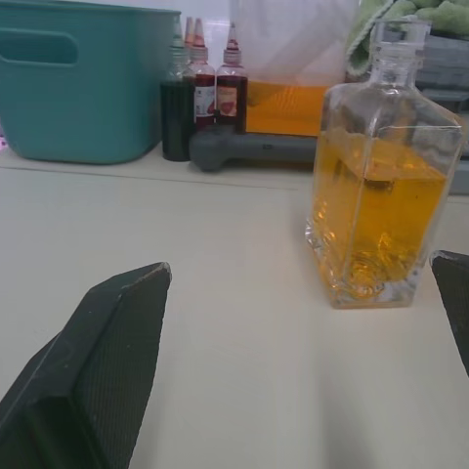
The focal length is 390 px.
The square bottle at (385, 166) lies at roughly 7.7 in from the camera.
